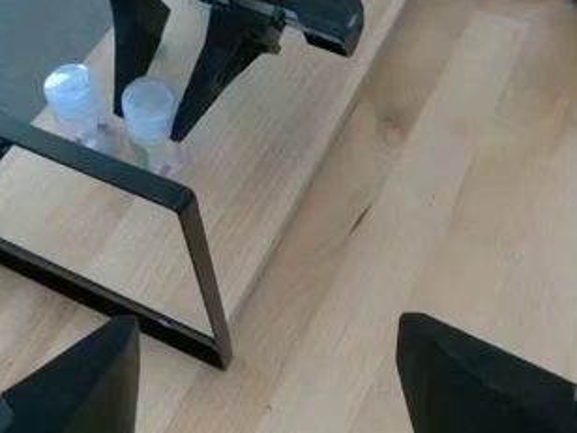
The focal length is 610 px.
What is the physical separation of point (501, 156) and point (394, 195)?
83 millimetres

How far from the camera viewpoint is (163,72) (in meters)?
0.45

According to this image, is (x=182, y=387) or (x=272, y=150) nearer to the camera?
(x=182, y=387)

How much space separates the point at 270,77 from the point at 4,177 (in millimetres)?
199

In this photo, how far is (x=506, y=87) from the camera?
0.48 metres

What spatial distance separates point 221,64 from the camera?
324mm

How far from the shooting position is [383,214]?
0.42m

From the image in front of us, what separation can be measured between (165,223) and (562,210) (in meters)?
0.26

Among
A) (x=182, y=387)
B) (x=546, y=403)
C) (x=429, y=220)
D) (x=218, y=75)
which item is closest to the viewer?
(x=546, y=403)

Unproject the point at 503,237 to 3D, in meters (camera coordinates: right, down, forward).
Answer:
(0.140, 0.014, 0.409)

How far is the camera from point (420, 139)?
456 millimetres

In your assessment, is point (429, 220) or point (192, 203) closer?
point (192, 203)

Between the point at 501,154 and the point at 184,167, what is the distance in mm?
226

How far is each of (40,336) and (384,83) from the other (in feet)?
1.05

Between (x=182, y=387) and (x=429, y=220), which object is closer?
(x=182, y=387)

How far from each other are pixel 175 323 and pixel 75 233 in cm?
9.0

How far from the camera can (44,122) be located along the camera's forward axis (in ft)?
1.38

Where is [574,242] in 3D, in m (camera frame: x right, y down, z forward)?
(0.183, 0.017, 0.406)

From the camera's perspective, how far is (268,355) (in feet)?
1.21

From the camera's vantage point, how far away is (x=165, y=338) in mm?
374

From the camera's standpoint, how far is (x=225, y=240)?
1.191 feet

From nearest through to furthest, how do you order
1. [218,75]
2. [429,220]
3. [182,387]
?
[218,75] < [182,387] < [429,220]

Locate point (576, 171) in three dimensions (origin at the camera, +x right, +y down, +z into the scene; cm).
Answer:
(19.7, -3.1, 43.5)
